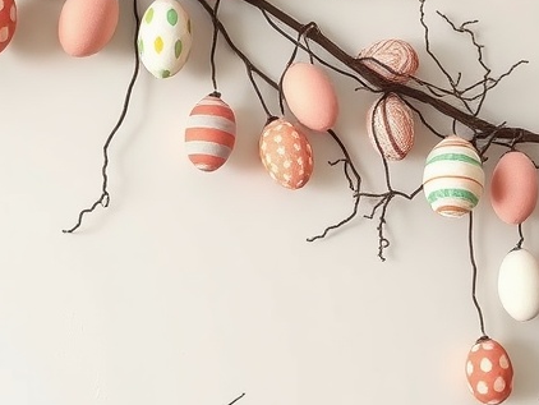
**Before I do anything, I need to know how wide the green striped egg seen at (454,176) is. Measure in m. Tell me briefly.**
0.05 metres

**what is distance of the polka dot egg seen at (164,37) to the camera
Measure in m. Tell me briefly.**
The depth is 1.48 metres.

